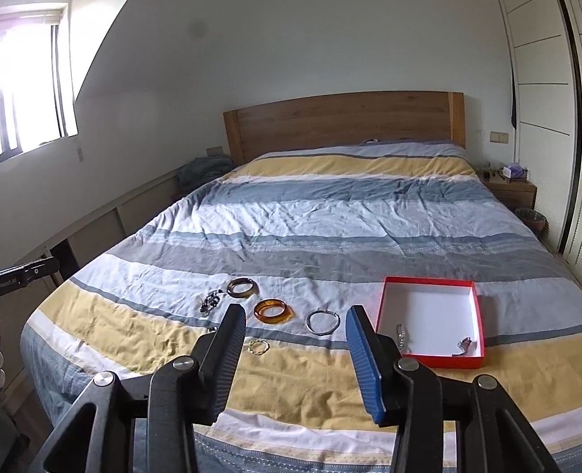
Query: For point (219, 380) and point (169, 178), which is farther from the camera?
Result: Point (169, 178)
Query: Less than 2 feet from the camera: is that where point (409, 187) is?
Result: No
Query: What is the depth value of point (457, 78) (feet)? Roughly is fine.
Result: 5 feet
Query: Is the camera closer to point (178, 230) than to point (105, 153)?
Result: Yes
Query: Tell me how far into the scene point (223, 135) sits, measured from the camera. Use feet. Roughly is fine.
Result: 7 feet
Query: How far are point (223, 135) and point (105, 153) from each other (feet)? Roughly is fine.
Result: 3 feet
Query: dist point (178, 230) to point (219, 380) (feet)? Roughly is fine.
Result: 4 feet
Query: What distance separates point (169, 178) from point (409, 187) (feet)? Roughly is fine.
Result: 6 feet
